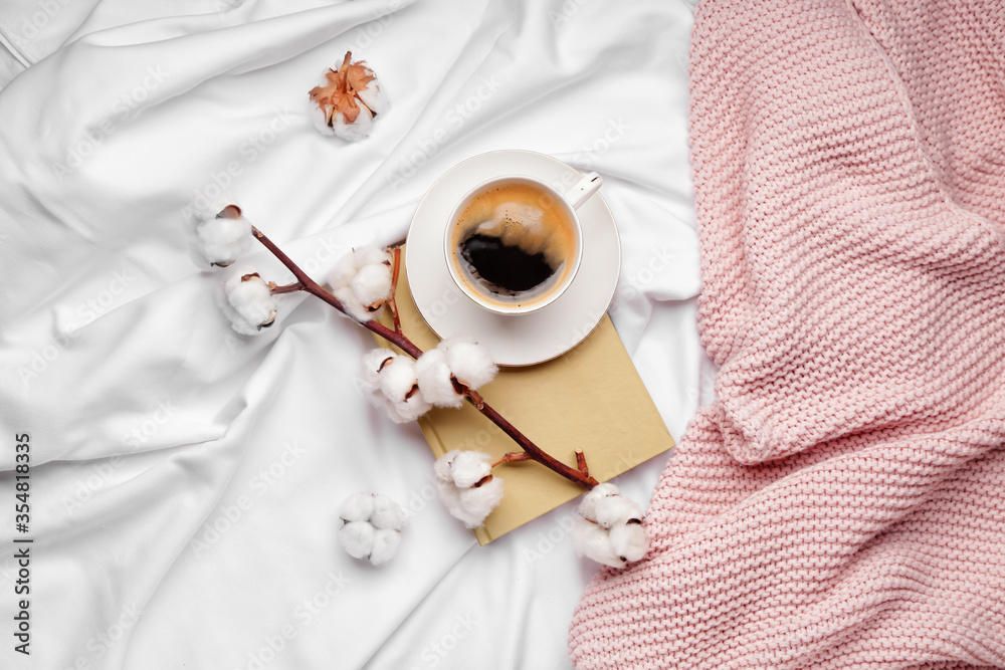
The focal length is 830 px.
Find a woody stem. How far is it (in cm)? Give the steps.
Position in the image: (417, 353)
Opposite edges: (251, 232), (595, 485)
Apparent span = √((595 − 251)² + (485 − 232)²) = 427 px
Physical span ≈ 28.8 cm
Depth = focal length × physical span ÷ apparent span = 830 × 28.8 ÷ 427 = 56.0 cm
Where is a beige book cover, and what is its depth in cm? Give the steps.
Position in the image: (548, 418)
Opposite edges: (377, 340), (672, 440)
Apparent span = √((672 − 377)² + (440 − 340)²) = 311 px
Physical span ≈ 22.0 cm
Depth = focal length × physical span ÷ apparent span = 830 × 22.0 ÷ 311 = 58.7 cm
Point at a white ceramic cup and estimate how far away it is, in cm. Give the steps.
Position in the image: (548, 230)
Opposite edges: (457, 284), (602, 182)
Apparent span = √((602 − 457)² + (284 − 182)²) = 177 px
Physical span ≈ 11.8 cm
Depth = focal length × physical span ÷ apparent span = 830 × 11.8 ÷ 177 = 55.3 cm
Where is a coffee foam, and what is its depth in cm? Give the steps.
Position in the image: (520, 230)
Opposite edges: (461, 210), (572, 258)
Apparent span = √((572 − 461)² + (258 − 210)²) = 121 px
Physical span ≈ 8.1 cm
Depth = focal length × physical span ÷ apparent span = 830 × 8.1 ÷ 121 = 55.6 cm
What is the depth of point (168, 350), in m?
0.576
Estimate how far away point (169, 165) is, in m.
0.585
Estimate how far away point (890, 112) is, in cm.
56.2
